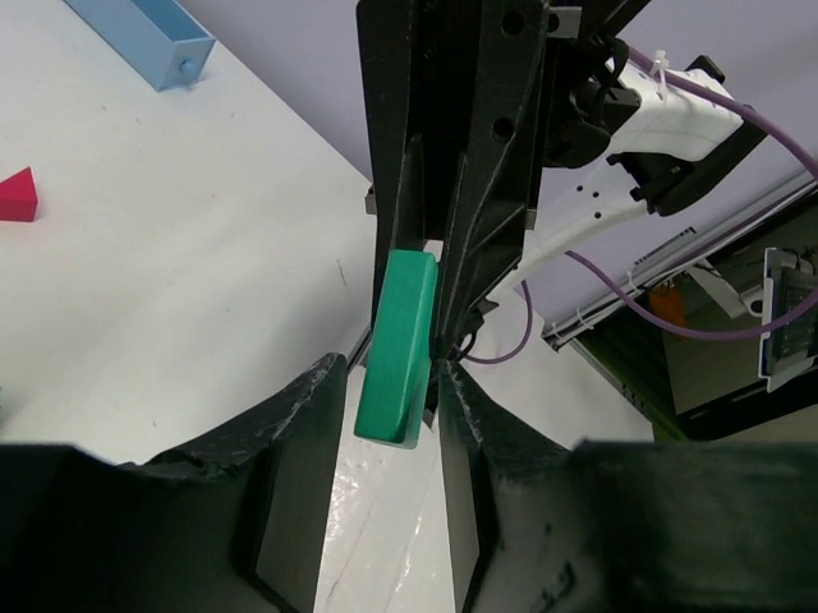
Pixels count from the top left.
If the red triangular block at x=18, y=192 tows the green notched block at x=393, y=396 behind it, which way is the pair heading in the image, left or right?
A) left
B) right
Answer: A) left
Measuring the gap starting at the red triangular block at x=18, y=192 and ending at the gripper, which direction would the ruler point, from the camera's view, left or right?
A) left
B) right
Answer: B) right
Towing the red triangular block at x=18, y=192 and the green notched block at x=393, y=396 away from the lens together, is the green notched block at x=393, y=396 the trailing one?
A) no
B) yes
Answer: B) yes
